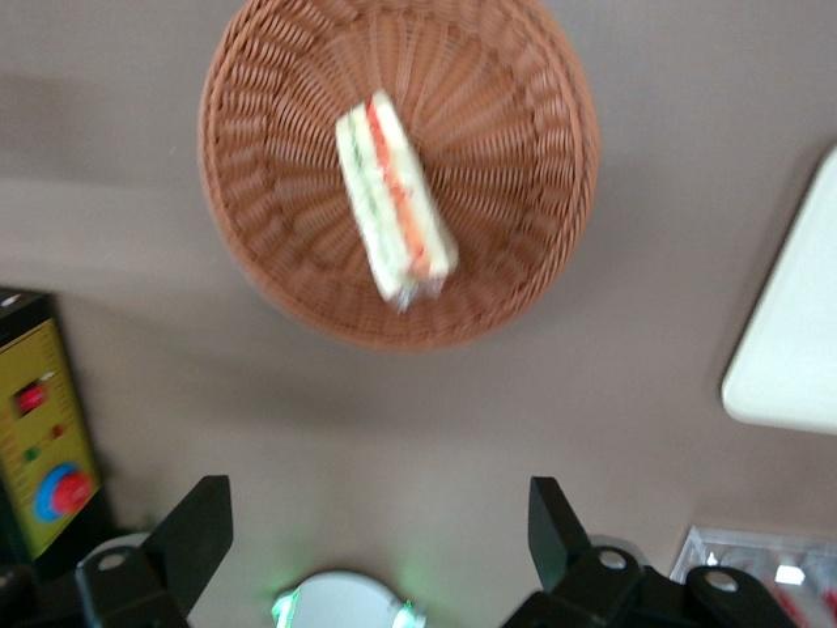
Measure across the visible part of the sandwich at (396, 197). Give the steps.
True span ≈ 5.6 cm
Opposite edges: (353, 216), (426, 185)
Span in pixels = √((426 - 353)² + (216 - 185)²) = 79 px
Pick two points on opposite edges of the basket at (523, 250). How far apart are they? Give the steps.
True span ≈ 29.3 cm
Opposite edges: (203, 175), (595, 175)
Span in pixels = 595 - 203 = 392 px
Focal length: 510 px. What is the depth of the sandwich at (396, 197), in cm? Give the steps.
Depth = focal length · true span / span in pixels = 510 · 5.6 / 79 = 36.2 cm
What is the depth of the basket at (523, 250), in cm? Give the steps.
Depth = focal length · true span / span in pixels = 510 · 29.3 / 392 = 38.1 cm
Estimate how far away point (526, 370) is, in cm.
50.3
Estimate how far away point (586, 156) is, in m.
0.357
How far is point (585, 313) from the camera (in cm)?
47.0
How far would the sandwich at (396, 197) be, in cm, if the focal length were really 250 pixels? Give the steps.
Depth = focal length · true span / span in pixels = 250 · 5.6 / 79 = 17.7 cm
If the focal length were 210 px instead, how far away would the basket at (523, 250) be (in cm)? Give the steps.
Depth = focal length · true span / span in pixels = 210 · 29.3 / 392 = 15.7 cm
